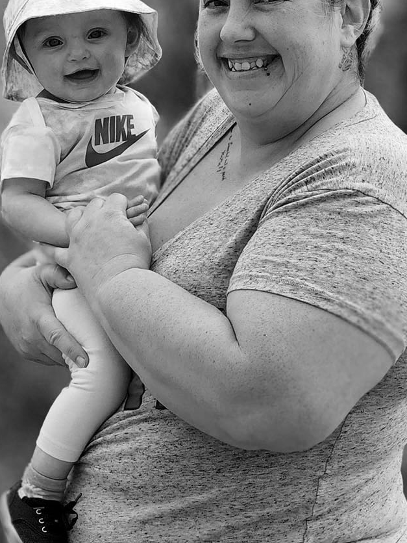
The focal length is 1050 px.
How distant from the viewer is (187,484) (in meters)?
1.19

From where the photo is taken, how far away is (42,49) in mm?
1208

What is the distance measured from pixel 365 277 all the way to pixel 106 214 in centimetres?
33

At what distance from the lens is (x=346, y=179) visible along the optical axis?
1.07 m

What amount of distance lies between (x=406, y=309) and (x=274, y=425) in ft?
0.57

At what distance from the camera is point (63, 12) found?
113 centimetres

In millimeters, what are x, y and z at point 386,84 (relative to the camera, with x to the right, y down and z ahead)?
(1429, -1456, 8159)

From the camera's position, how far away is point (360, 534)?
1.24 meters

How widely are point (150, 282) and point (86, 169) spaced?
25 cm

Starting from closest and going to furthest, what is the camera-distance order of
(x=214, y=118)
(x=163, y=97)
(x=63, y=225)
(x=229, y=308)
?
(x=229, y=308) < (x=63, y=225) < (x=214, y=118) < (x=163, y=97)

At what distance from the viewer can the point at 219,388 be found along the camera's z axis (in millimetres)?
1004

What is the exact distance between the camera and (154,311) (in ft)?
3.47

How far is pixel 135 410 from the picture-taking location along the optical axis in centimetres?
124

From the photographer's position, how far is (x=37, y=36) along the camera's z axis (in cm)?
120

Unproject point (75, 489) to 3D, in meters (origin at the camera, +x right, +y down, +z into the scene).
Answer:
(-0.16, 0.27, 1.31)

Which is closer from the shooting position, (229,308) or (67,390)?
(229,308)

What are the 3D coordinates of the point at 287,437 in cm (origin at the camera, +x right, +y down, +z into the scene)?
(8, 16, 101)

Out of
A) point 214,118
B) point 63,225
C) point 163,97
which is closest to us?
point 63,225

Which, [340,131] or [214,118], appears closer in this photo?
[340,131]

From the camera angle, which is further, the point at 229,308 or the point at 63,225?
the point at 63,225

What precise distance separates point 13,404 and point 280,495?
6390 millimetres

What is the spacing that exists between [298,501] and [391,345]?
0.26 meters

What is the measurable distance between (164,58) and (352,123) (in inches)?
241
